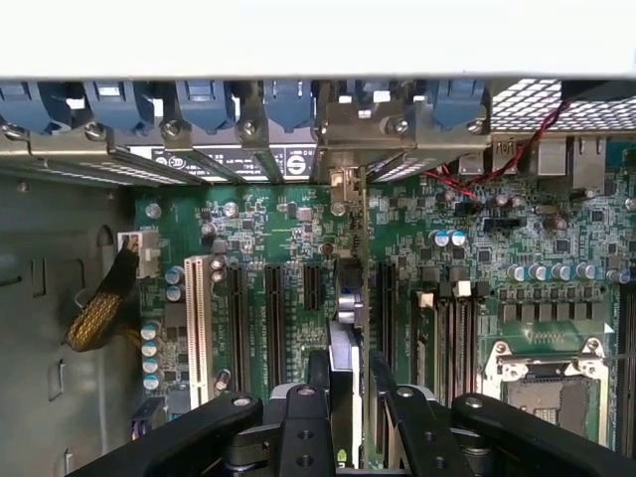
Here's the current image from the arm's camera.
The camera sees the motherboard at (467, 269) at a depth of 21.9 centimeters.
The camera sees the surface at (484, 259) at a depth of 21.9 centimeters.
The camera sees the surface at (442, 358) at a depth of 22.2 centimeters.
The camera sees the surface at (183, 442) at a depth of 8.2 centimeters.
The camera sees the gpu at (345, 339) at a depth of 14.4 centimeters.
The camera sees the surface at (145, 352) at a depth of 20.6 centimeters.
